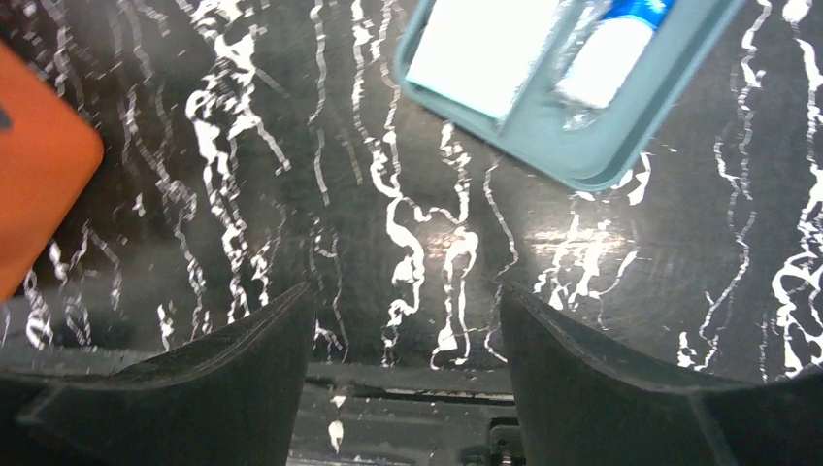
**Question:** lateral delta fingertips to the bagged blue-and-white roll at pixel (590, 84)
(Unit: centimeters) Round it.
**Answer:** 11 cm to the right

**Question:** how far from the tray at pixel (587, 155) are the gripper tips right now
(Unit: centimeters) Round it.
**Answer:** 18 cm

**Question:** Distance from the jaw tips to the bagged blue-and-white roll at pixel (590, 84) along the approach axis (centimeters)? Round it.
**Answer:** 14 cm

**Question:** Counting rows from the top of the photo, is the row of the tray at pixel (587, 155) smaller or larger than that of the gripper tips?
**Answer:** smaller

